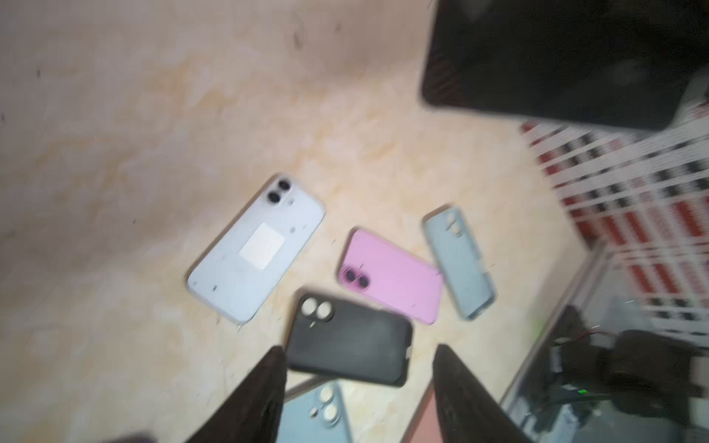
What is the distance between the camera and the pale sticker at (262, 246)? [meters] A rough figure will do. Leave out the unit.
0.27
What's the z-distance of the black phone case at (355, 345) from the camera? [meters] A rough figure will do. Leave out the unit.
0.29
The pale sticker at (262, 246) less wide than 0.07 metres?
Yep.
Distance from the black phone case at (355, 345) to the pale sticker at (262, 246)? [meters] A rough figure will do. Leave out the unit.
0.15
